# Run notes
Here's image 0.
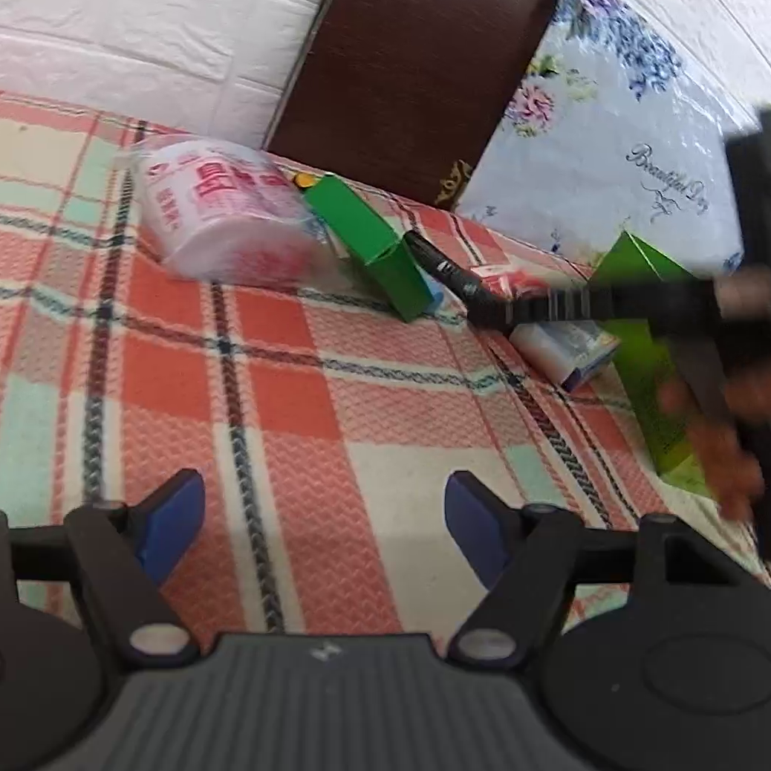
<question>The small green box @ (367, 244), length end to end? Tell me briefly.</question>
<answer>around 8.6 centimeters</answer>
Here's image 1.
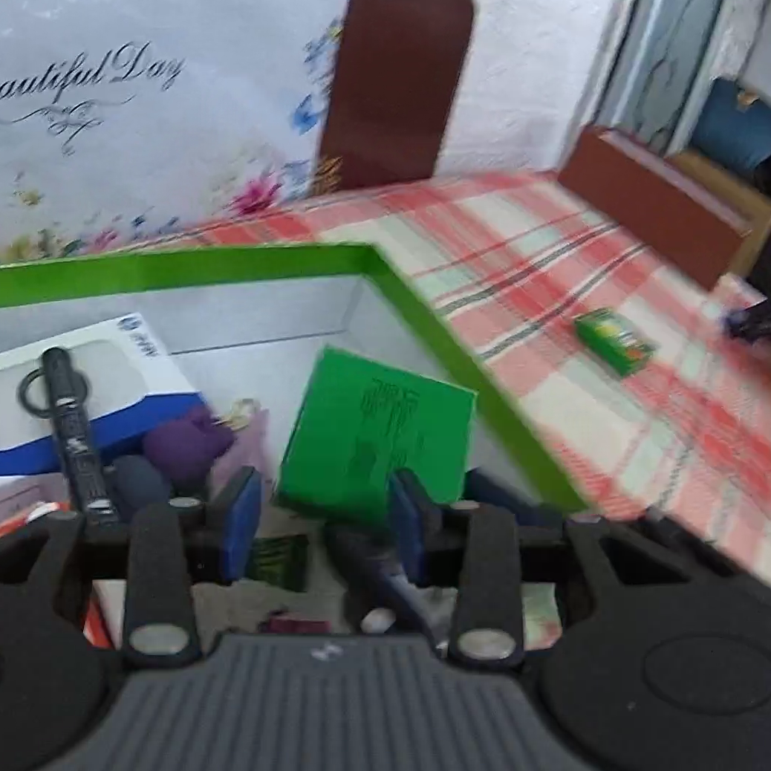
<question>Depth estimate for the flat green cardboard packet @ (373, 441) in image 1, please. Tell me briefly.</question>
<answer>Estimated at 16.5 centimeters.</answer>
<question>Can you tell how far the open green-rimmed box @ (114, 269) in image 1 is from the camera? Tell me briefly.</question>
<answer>About 24.8 centimeters.</answer>
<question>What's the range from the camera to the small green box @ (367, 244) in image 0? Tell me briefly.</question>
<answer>The depth is 23.8 centimeters.</answer>
